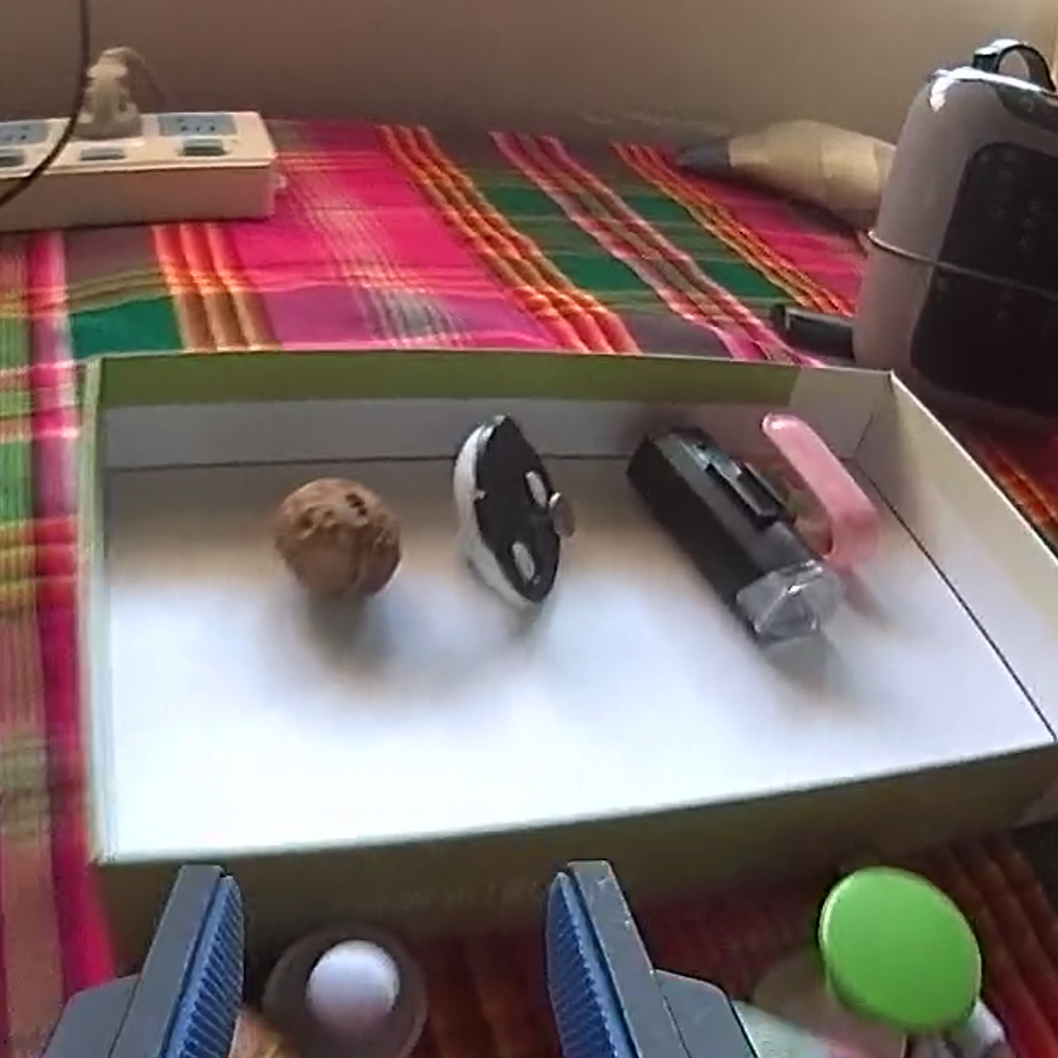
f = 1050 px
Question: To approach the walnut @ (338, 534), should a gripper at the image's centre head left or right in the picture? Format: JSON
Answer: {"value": "left"}

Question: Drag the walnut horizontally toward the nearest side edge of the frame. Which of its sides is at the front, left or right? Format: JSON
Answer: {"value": "left"}

